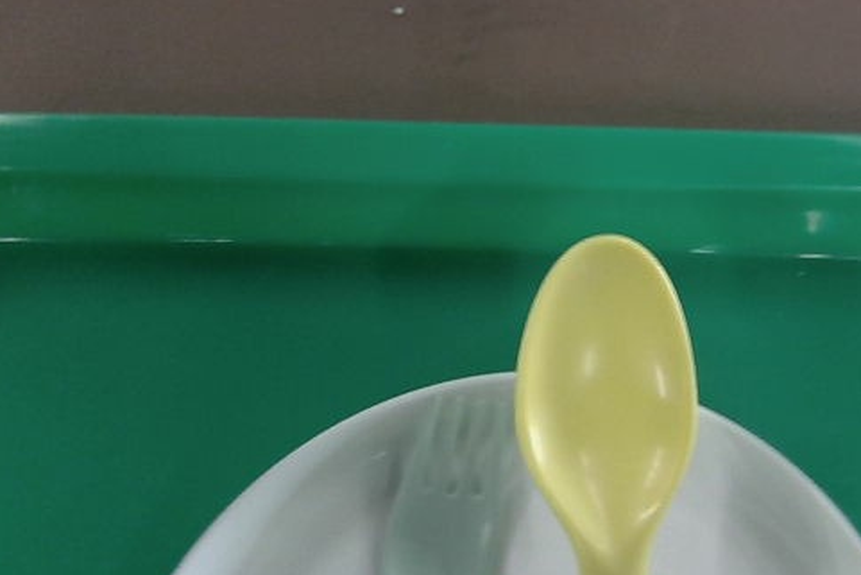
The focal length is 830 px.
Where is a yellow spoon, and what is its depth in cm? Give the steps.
Position in the image: (605, 371)
Opposite edges: (525, 457), (690, 457)
Apparent size = 690 - 525 = 165 px
True size ~ 3.0 cm
Depth = focal length * true size / apparent size = 830 * 3.0 / 165 = 15.1 cm
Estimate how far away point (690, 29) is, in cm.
23.2
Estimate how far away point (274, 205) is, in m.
0.196
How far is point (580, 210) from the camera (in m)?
0.201
